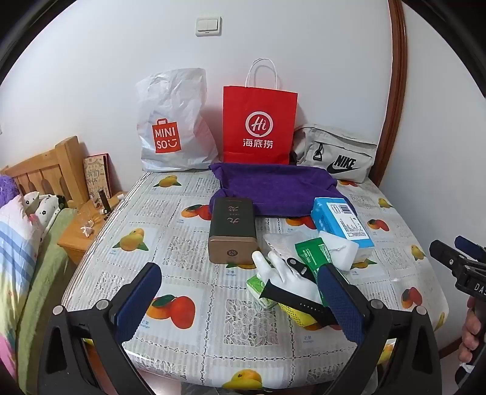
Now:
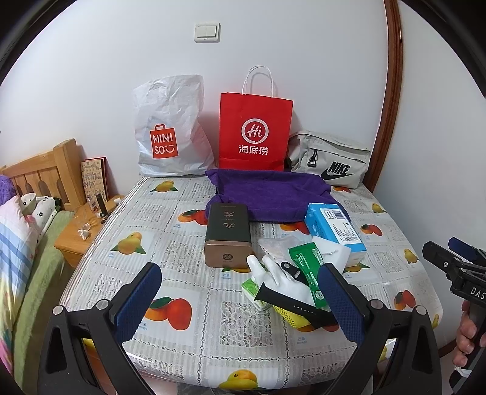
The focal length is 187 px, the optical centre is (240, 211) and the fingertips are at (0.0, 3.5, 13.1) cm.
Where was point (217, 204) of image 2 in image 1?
[222, 199]
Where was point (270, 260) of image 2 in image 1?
[276, 256]
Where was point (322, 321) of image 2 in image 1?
[328, 320]
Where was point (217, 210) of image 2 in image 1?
[221, 204]
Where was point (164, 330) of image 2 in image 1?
[167, 329]
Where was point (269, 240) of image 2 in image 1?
[275, 236]
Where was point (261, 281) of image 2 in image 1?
[267, 278]
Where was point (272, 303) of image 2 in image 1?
[278, 301]
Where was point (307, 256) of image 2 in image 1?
[314, 252]
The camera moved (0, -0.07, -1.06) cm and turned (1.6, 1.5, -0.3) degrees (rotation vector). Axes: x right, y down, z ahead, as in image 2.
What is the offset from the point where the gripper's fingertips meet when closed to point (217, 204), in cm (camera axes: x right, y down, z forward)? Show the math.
In image 1: (222, 199)
Lens distortion: small
Corrected for the turn = (222, 199) rotated by (-1.6, -1.5, 0.3) degrees = (217, 204)
Shift in x = 217 − 217 = 0 px, too small to triangulate
Depth ≈ 38.5 cm
Right of the camera ≈ -4.6 cm
Down from the camera ≈ -1.3 cm
Offset = (right, down, depth) − fingertips = (-4.6, -1.3, 38.5) − (0.0, 3.5, 13.1) = (-4.6, -4.8, 25.4) cm
Between the fingers? no
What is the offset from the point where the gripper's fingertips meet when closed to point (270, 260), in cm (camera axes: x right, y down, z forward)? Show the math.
In image 1: (276, 256)
Lens distortion: small
Corrected for the turn = (276, 256) rotated by (-1.6, -1.5, 0.3) degrees = (271, 262)
Shift in y = 262 − 260 = 2 px, too small to triangulate
Depth ≈ 30.1 cm
Right of the camera ≈ 5.1 cm
Down from the camera ≈ 8.3 cm
Offset = (right, down, depth) − fingertips = (5.1, 8.3, 30.1) − (0.0, 3.5, 13.1) = (5.1, 4.8, 17.0) cm
Between the fingers? no
